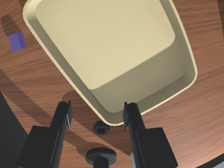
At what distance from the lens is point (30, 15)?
0.564 feet

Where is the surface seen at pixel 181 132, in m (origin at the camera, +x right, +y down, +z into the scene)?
(0.205, 0.151, 0.374)

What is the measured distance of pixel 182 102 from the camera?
1.017 feet

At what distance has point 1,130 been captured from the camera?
1589 millimetres

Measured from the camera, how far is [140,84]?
26.9 centimetres

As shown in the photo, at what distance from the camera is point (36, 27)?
182 millimetres

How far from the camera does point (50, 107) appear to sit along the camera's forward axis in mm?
288

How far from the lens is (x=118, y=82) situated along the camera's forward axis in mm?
263

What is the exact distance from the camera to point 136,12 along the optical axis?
201 mm

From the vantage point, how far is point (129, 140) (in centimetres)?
36.2

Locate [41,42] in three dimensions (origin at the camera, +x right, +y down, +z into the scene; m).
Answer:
(-0.103, -0.058, 0.181)

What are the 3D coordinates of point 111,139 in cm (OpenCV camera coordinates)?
(-0.1, 14.7, 35.3)
